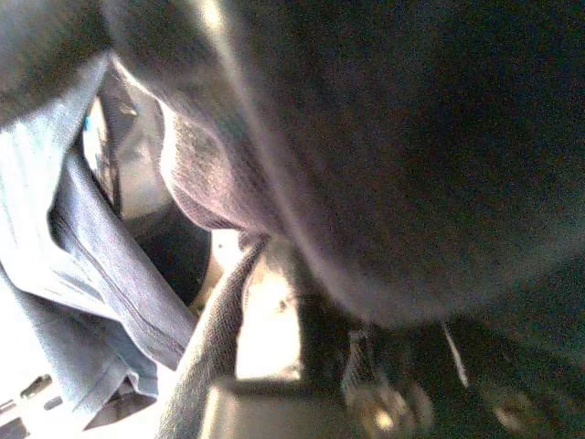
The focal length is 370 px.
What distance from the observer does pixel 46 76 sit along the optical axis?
3.49 inches

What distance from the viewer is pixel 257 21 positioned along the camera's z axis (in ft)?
0.20

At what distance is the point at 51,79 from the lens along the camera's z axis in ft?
0.29

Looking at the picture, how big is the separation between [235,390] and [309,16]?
0.06m

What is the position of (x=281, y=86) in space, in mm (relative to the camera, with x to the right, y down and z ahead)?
(-1, -22, 63)

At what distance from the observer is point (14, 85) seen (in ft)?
0.30

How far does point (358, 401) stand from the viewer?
6.0 centimetres

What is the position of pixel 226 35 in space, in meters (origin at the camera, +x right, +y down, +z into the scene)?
(-0.011, -0.032, 0.064)

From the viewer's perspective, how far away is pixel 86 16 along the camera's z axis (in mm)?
73

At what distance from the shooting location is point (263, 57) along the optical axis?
0.207ft

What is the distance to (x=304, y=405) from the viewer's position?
53 mm

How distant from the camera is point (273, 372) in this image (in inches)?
2.56

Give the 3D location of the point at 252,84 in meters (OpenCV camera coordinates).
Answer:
(-0.006, -0.023, 0.064)
